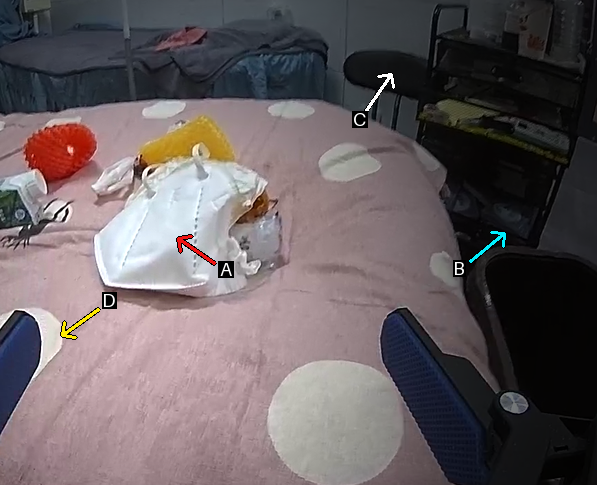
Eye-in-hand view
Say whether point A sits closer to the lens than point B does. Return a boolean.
True
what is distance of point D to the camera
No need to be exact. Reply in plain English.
23 cm, roughly.
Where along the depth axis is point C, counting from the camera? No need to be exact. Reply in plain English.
Looks like 114 cm.
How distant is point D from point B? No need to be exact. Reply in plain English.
Around 84 cm.
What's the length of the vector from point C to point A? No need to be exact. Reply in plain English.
roughly 105 cm
